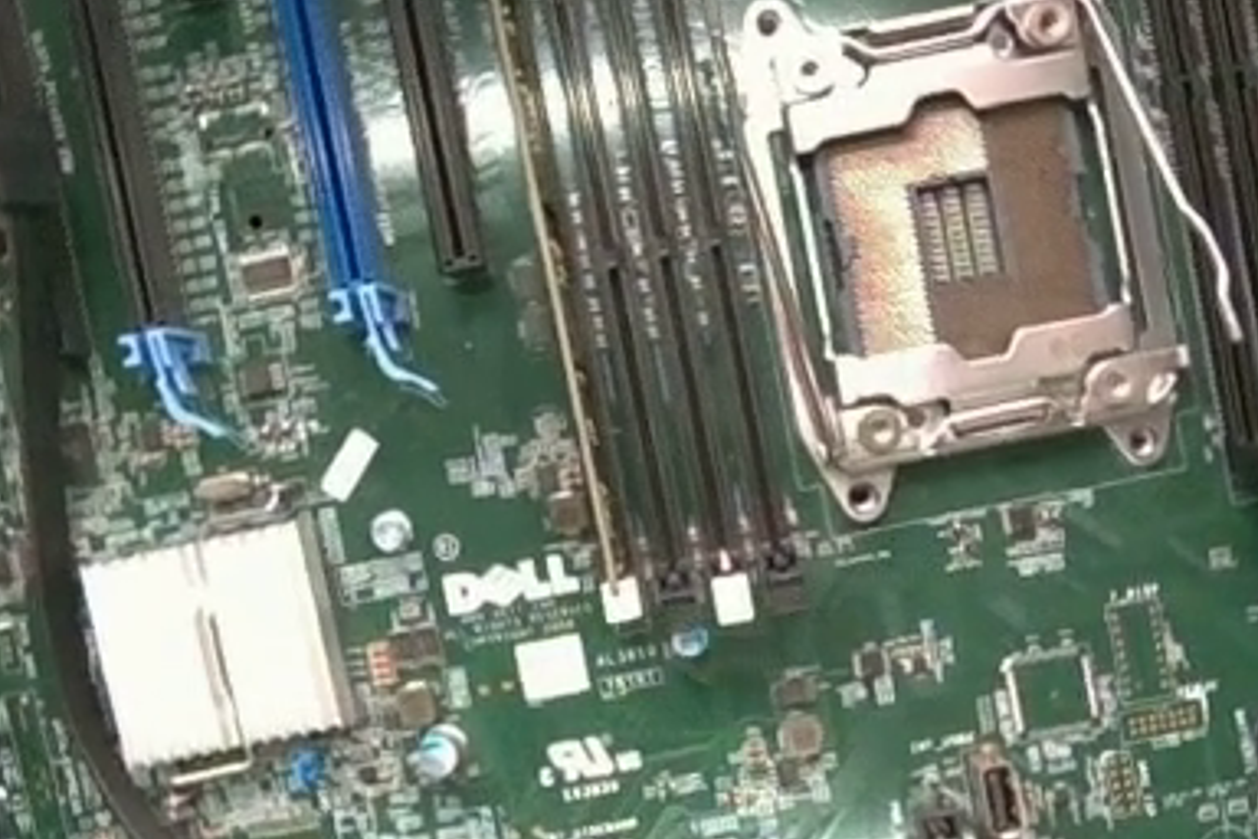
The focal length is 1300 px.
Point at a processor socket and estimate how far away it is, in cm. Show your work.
Location: (951, 172)
Endpoints: (916, 18), (999, 442)
Apparent size = √((999 - 916)² + (442 - 18)²) = 432 px
Real size ≈ 8.3 cm
Distance from the camera = focal length · real size / apparent size = 1300 · 8.3 / 432 = 25.0 cm
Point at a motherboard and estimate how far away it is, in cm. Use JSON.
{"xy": [709, 253], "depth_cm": 24.8}
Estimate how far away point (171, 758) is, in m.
0.250
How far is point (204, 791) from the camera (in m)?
0.259
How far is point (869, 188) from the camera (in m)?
0.249
